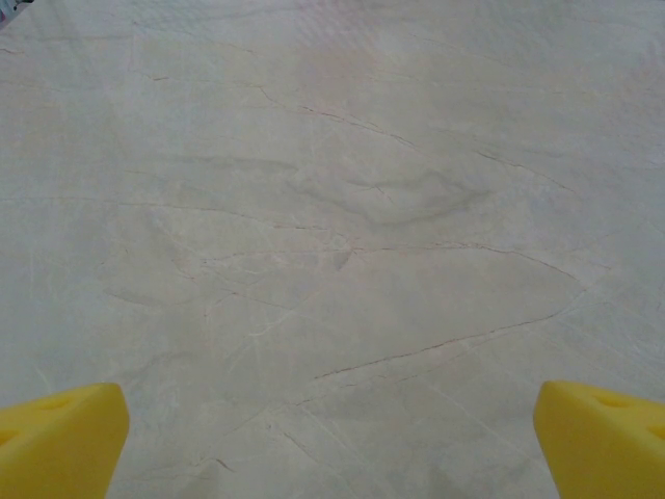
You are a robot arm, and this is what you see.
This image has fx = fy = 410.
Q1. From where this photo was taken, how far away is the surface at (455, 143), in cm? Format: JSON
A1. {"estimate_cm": 22.4}

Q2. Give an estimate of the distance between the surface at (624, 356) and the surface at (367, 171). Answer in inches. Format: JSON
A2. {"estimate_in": 5.3}

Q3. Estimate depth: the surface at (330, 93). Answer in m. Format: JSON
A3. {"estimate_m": 0.251}

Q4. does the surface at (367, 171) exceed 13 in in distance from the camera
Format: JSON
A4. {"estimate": false}

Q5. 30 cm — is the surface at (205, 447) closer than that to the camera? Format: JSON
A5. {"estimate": true}

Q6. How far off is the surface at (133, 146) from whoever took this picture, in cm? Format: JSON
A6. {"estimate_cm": 21.9}

